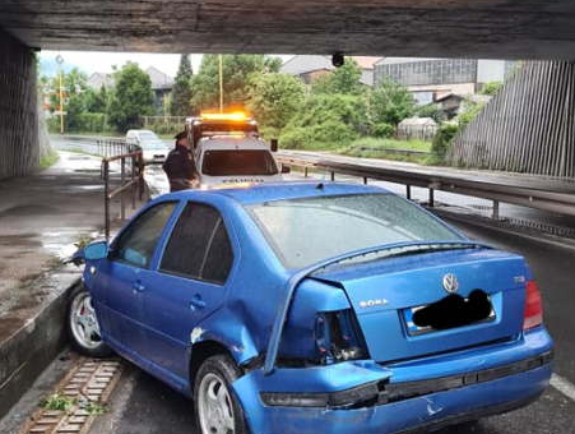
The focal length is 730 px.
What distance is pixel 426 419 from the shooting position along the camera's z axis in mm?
3411

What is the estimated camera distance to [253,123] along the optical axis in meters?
19.9

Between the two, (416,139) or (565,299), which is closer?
(565,299)

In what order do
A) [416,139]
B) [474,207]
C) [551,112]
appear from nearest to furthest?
[474,207] → [551,112] → [416,139]

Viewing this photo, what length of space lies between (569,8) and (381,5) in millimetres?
4253

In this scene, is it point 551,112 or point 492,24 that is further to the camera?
point 551,112

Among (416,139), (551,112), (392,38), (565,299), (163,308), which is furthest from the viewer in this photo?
(416,139)

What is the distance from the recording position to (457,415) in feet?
11.6

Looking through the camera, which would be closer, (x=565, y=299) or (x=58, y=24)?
(x=565, y=299)

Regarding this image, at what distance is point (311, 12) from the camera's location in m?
17.7

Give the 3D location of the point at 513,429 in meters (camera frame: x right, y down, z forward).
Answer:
(1.32, 1.25, 4.29)

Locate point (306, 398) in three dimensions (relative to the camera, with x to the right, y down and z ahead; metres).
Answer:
(0.09, 0.83, 3.34)

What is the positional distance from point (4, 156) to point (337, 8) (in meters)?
11.2

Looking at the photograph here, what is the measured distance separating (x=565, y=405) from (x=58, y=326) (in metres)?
4.02

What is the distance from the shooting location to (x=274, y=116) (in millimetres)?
74404

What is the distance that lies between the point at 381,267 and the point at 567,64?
27.9m

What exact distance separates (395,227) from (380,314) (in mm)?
1023

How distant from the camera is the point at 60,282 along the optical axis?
22.8ft

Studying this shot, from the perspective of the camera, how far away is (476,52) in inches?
1039

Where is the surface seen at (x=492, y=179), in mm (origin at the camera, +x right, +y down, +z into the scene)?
(7916, -1448, 28271)

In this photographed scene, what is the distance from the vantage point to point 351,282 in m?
3.38

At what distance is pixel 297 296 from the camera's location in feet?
11.2

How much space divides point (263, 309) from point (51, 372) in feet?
9.07
